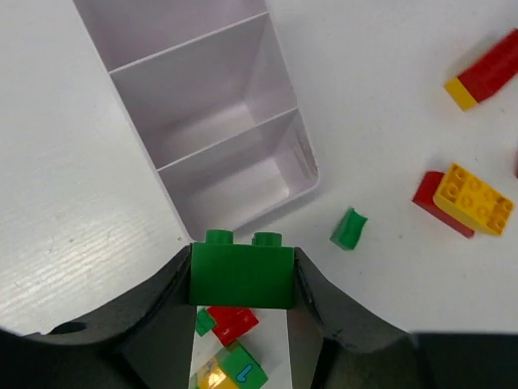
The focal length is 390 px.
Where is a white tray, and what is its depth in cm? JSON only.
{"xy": [182, 32], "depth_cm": 27.8}
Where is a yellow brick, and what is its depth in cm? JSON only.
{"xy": [463, 196], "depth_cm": 30.8}
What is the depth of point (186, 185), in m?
0.29
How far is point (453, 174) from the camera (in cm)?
30.8
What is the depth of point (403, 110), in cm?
35.0
